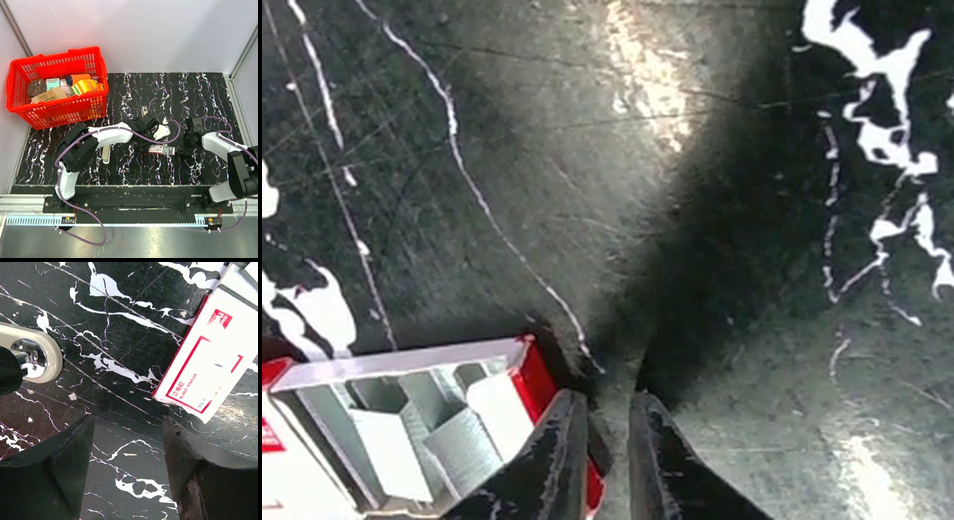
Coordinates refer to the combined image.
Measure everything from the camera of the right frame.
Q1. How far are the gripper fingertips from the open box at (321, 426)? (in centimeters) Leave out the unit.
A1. 6.5

